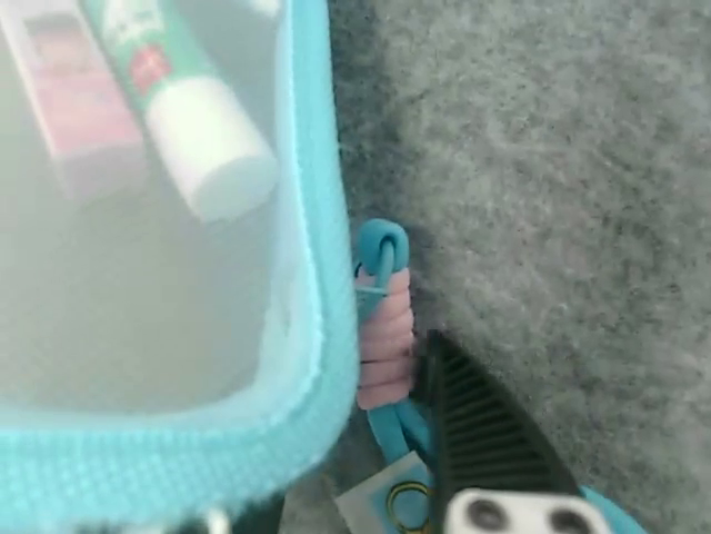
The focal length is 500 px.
Input: Depth to point (x=47, y=62), please. In centimeters, please.
Output: Around 13.7cm
Input: Could you estimate how far point (x=58, y=253) is from the camera, in centimeters?
Output: Around 12.9cm
Input: how far between point (x=47, y=62) and point (x=474, y=436)
In centimeters, please.
Output: Around 14.6cm
Input: what is distance of point (x=82, y=47) to the camera
In centimeters, please.
Output: Around 13.9cm
Input: I'm wondering how far point (x=407, y=346) is from point (x=82, y=47). In centimeters, please.
Output: Around 12.2cm
Input: What distance separates point (x=173, y=278) from point (x=58, y=253), in centimeters?
Output: Around 3.0cm
Input: Quick one: depth of point (x=407, y=346), in centimeters?
Output: Around 13.3cm
